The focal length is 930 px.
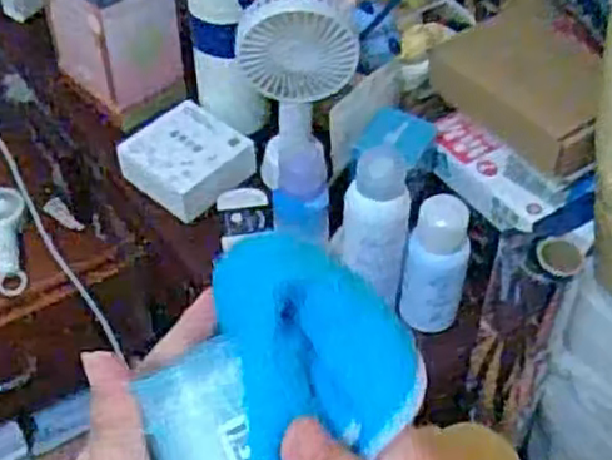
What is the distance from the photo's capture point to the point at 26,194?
1179mm

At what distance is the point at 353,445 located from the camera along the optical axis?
0.890ft

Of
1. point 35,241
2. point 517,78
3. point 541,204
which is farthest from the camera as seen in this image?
point 35,241

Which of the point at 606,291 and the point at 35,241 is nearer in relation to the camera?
the point at 606,291

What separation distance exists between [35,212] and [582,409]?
0.714m

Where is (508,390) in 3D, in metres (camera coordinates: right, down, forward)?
(0.171, 0.135, 0.782)

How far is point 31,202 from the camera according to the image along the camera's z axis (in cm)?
117.6

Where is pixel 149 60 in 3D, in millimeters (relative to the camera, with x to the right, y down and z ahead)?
(-153, -166, 910)

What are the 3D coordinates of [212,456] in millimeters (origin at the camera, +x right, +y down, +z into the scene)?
(-27, 66, 271)

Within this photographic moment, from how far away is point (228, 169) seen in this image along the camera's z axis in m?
0.877

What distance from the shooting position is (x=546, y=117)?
2.718 feet

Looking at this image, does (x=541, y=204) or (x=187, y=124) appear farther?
(x=187, y=124)

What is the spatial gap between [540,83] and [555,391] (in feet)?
0.904

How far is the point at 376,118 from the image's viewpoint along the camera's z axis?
0.797 metres

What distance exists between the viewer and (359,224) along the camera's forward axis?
69.7cm

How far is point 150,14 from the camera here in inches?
34.39

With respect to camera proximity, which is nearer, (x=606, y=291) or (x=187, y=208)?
(x=606, y=291)

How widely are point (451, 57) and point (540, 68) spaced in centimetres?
8.1

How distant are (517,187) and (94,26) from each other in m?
0.408

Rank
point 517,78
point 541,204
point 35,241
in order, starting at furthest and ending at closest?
point 35,241
point 517,78
point 541,204

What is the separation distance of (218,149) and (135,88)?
0.386 feet

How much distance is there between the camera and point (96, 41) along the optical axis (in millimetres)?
868

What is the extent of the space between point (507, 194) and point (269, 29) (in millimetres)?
236
